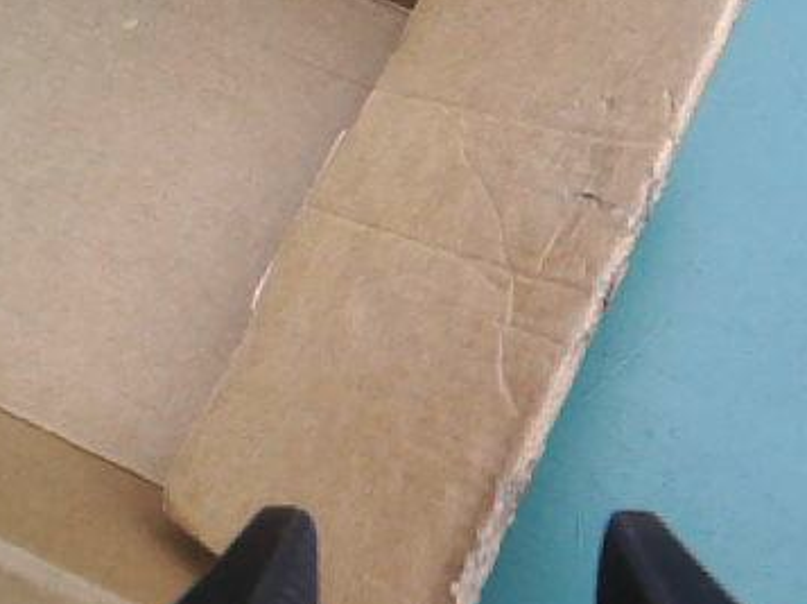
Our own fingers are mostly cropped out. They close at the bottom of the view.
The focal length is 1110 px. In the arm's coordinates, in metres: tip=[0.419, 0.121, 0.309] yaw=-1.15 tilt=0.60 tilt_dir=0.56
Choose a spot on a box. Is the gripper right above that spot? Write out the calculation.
Box: at (215, 177)
Going straight down, the gripper lands at: (513, 571)
Offset right in the image ~ -0.097 m
Offset up in the image ~ 0.124 m
Image right, in the arm's axes = (cos(yaw), sin(yaw)) = (cos(-1.15), sin(-1.15)) = (0.408, -0.913)
Image up, in the arm's axes = (-sin(yaw), cos(yaw)) = (0.913, 0.408)
Move = offset right * image right + offset up * image up = -0.097 * (0.408, -0.913) + 0.124 * (0.913, 0.408) = (0.074, 0.139) m
Goal = tip + move = (0.419, 0.121) + (0.074, 0.139) = (0.493, 0.260) m
Distance to move = sqrt(0.074**2 + 0.139**2) = 0.157 m
Lined up (within 0.02 m)? 0.157 >= 0.02, so no
